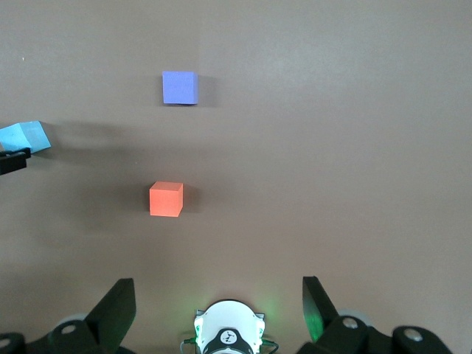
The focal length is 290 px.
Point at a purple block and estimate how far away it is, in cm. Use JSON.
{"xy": [180, 87], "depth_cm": 55.0}
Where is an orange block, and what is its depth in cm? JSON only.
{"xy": [166, 199], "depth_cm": 61.3}
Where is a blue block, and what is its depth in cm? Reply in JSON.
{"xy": [26, 138], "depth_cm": 58.1}
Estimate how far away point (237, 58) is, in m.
0.589
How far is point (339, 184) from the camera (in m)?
0.662
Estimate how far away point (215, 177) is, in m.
0.662
